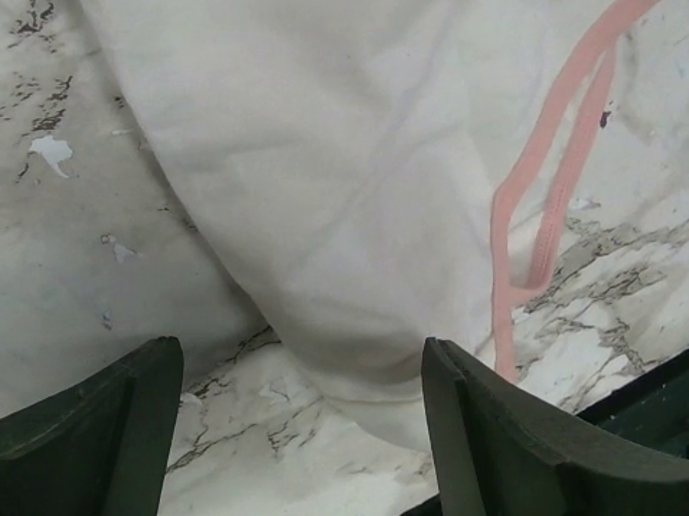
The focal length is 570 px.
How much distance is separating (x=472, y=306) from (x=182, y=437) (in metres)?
0.101

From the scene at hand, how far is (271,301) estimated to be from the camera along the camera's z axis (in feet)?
0.493

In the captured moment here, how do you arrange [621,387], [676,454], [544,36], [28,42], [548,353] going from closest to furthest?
[28,42] < [544,36] < [548,353] < [621,387] < [676,454]

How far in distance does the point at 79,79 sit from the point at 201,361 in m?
0.079

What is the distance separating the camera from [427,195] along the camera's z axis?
161 mm

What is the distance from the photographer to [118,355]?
0.474ft

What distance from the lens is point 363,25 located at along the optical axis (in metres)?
0.128

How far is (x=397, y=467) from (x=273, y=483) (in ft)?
0.174

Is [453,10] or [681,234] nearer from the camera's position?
[453,10]

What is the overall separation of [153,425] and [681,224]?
0.748 ft

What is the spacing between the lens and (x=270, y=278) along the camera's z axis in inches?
5.69

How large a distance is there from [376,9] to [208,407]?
0.380 feet

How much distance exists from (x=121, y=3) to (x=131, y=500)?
0.314 ft

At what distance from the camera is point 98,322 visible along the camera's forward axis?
0.139 meters

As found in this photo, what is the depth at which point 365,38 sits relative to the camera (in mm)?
130

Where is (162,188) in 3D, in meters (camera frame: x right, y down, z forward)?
(-0.044, -0.017, 0.134)

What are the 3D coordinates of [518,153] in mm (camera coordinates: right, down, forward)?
(56, -33, 184)

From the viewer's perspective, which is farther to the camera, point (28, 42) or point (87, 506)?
point (28, 42)

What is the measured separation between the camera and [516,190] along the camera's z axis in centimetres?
19.0

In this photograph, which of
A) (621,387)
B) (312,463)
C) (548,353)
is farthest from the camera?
(621,387)

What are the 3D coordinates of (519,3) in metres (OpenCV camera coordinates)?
(0.048, -0.070, 0.159)

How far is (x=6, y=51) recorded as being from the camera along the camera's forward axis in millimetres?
110

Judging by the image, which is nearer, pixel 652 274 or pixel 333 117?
pixel 333 117
